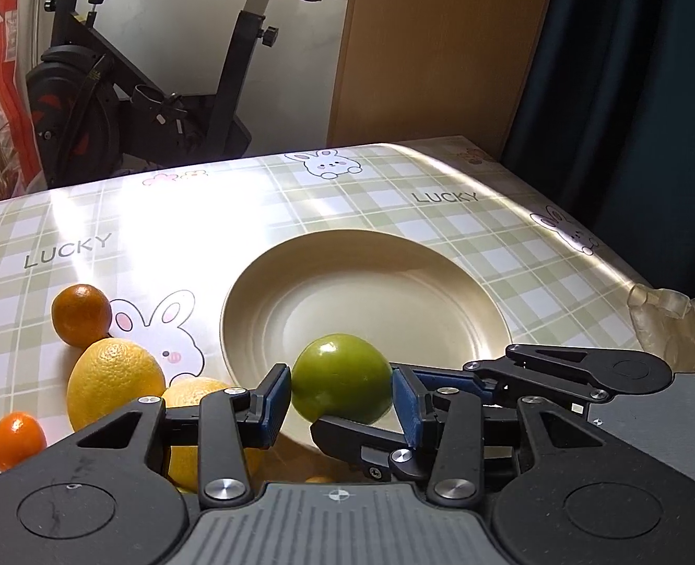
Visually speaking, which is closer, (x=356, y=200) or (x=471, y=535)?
(x=471, y=535)

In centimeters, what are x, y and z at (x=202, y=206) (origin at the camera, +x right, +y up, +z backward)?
(-14.1, 7.5, -35.8)

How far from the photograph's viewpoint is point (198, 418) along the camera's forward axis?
92mm

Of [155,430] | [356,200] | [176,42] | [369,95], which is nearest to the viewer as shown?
[155,430]

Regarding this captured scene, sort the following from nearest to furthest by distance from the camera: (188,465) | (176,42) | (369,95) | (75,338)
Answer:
(188,465) < (75,338) < (369,95) < (176,42)

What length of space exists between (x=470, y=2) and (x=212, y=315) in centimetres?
56.6

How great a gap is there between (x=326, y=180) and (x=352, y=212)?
0.218 ft

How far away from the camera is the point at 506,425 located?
3.63 inches

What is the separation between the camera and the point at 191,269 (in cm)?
29.4

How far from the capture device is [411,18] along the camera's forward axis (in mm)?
487

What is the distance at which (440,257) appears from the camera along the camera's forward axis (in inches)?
12.04

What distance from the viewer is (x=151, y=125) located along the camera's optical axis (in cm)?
91.1

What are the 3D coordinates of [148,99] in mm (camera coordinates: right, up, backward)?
(-422, 389, -687)

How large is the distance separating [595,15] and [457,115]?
0.998ft

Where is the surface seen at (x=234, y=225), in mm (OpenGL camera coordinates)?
(-102, 51, -341)

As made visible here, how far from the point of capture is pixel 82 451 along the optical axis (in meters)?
0.06

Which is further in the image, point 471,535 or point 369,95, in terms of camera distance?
point 369,95

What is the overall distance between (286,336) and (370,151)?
33.3cm

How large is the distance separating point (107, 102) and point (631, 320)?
3.950 ft

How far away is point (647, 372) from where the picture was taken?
5.40 inches

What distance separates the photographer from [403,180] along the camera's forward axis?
0.45 meters

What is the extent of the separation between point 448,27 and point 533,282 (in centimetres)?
41.9

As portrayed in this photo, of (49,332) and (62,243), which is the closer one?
(49,332)
